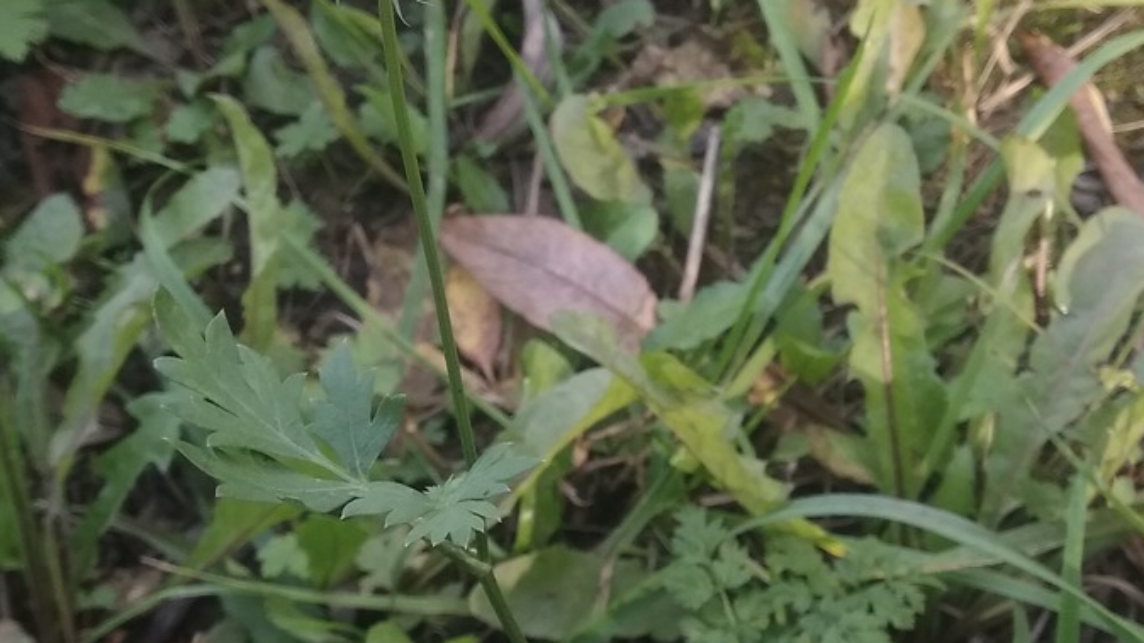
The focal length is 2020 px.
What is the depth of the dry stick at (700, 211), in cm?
43.9
